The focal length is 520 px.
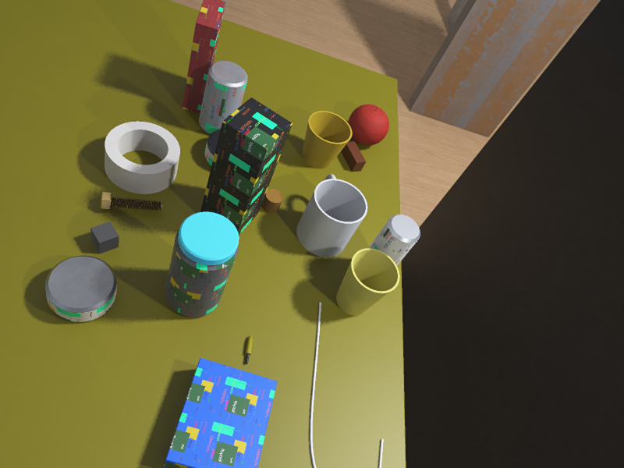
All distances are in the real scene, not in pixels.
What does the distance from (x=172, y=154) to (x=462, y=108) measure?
1.91 m

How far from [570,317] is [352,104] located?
0.60m

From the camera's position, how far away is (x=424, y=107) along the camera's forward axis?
8.018 ft

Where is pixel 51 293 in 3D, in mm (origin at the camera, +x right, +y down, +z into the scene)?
(-325, 74, 648)

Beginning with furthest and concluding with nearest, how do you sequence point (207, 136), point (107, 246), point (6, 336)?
point (207, 136), point (107, 246), point (6, 336)

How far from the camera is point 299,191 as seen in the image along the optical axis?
36.73 inches

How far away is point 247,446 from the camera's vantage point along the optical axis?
2.009 ft

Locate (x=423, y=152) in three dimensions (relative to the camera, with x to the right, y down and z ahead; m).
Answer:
(0.499, -0.364, 2.319)

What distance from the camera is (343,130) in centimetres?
96.9

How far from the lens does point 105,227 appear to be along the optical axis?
0.73m

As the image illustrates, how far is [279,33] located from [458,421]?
198.7 cm

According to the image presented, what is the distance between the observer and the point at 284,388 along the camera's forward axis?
27.89 inches

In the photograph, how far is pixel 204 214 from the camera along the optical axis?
0.65 metres

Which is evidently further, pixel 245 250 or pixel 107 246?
pixel 245 250

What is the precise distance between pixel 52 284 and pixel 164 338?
0.16 meters

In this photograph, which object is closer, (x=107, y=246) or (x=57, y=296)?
(x=57, y=296)

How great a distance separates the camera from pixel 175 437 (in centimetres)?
59.3

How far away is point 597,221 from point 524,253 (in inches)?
7.90

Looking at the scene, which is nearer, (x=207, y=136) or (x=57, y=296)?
(x=57, y=296)

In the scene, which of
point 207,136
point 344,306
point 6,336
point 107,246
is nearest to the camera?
point 6,336

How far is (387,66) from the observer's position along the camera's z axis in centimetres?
263.9

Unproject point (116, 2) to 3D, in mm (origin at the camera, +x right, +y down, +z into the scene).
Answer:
(-407, -482, 1082)

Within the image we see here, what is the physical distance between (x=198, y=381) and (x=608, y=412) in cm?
61.1
